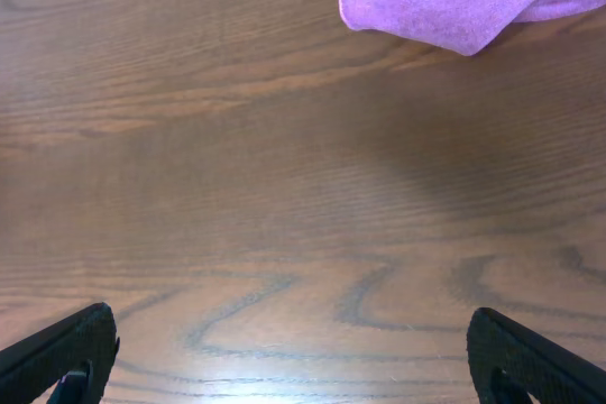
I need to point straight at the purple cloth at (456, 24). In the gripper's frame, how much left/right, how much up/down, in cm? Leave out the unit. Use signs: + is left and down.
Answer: [-13, -8]
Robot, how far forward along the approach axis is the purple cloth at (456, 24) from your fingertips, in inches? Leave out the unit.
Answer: 10
